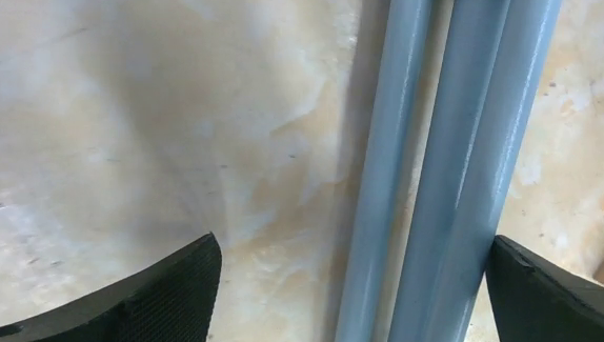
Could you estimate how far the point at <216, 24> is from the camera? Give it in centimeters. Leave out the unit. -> 14.3
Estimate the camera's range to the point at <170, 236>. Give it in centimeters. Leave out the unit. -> 15.6
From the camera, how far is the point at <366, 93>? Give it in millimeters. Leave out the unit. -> 160
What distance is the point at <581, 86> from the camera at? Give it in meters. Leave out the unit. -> 0.183
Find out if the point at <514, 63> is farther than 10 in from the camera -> no
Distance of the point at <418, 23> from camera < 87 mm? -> no
